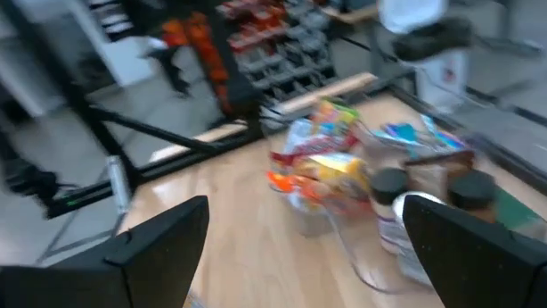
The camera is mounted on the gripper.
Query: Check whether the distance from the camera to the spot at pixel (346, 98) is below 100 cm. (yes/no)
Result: Yes.
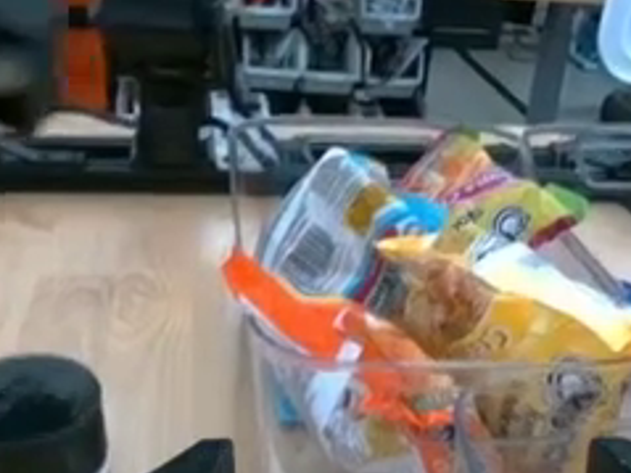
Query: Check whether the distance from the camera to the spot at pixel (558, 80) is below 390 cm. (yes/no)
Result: Yes.
